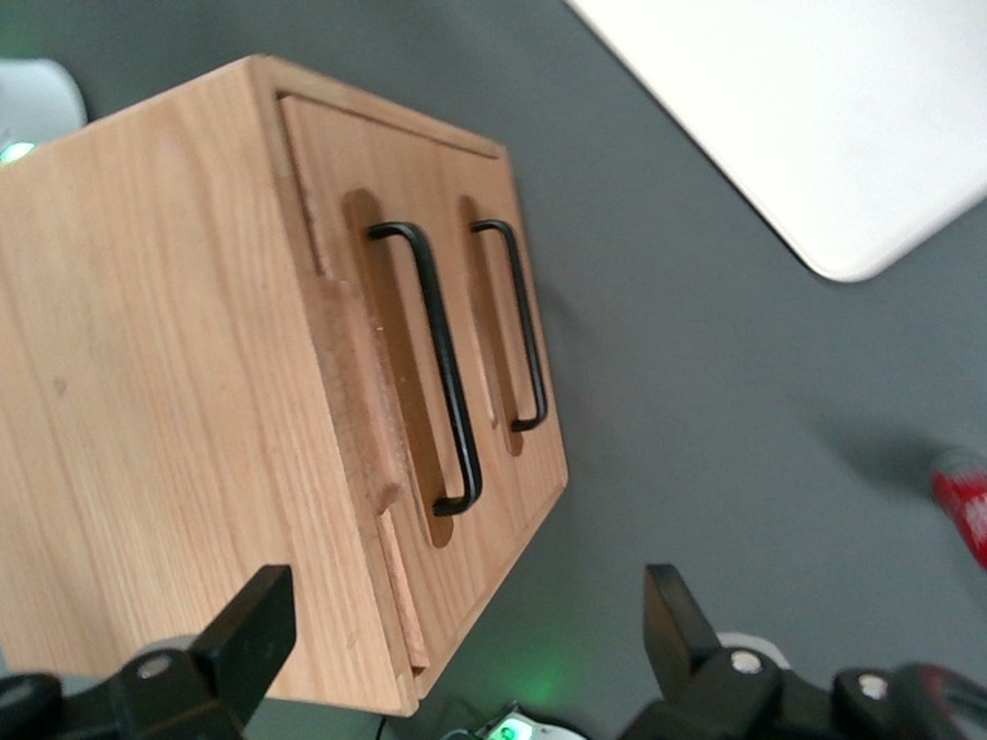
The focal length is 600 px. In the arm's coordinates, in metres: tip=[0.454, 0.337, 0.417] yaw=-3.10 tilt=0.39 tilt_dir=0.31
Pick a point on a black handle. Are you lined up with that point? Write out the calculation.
Black handle: pixel (409, 232)
Spot straight below the gripper: (666, 325)
Offset right in the picture ≈ -0.101 m
Offset up in the picture ≈ 0.088 m
Picture right, in the arm's axes = (cos(yaw), sin(yaw)) = (cos(-3.10), sin(-3.10)) = (-0.999, -0.042)
Picture up, in the arm's axes = (-sin(yaw), cos(yaw)) = (0.042, -0.999)
Move = offset right × picture right + offset up × picture up = -0.101 × (-0.999, -0.042) + 0.088 × (0.042, -0.999) = (0.105, -0.084) m
Target = tip + move = (0.454, 0.337) + (0.105, -0.084) = (0.559, 0.253) m
Length of the move = √(0.105² + (-0.084)²) = 0.134 m
Lined up (within 0.02 m)? 0.134 ≥ 0.02, so no
